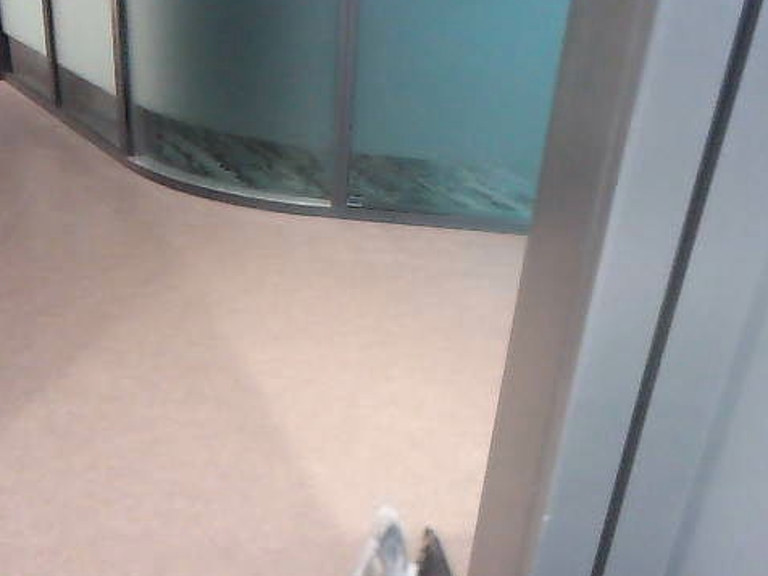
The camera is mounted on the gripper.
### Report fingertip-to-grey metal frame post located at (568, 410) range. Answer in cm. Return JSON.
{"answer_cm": 14.6}

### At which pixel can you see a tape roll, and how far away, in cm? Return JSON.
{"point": null, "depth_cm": null}

